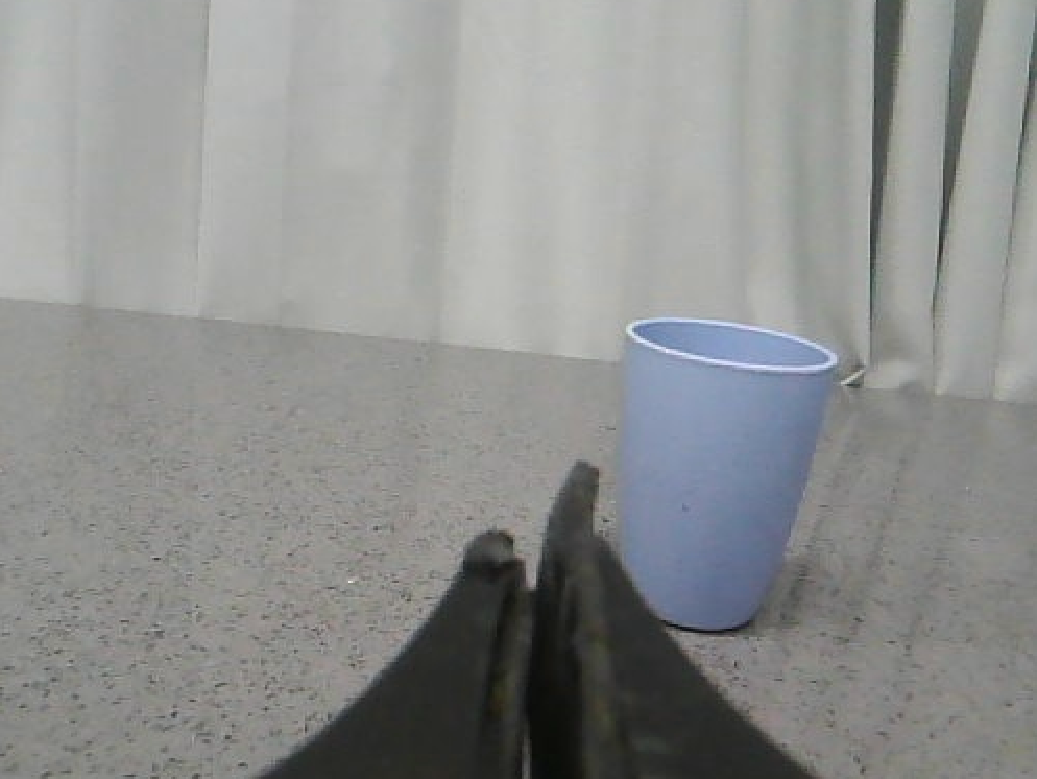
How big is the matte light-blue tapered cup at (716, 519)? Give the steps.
True size ~ 12.2 cm
Endpoints: (707, 630), (733, 324)
Size in the image = sqrt((733 - 707)**2 + (630 - 324)**2) = 307 px
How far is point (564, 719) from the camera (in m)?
0.091
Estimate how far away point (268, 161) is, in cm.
75.3
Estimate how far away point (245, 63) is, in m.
0.733
